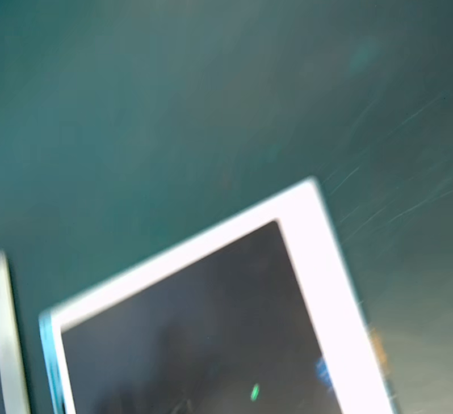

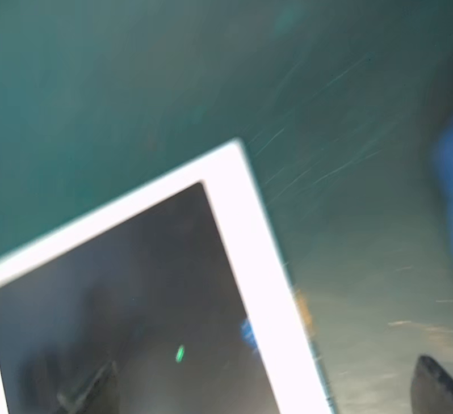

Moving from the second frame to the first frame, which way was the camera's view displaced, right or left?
Left.
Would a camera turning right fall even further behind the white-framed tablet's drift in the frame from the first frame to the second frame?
Yes.
